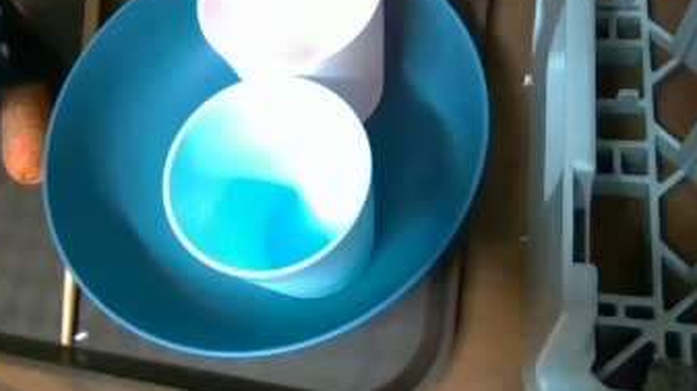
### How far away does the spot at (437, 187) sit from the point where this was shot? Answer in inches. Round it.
12

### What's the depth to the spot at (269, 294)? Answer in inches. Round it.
12

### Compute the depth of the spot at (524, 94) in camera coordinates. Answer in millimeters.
326

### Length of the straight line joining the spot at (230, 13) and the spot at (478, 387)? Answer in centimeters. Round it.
18

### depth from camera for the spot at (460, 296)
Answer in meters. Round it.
0.29

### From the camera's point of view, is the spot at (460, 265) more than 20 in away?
Nope

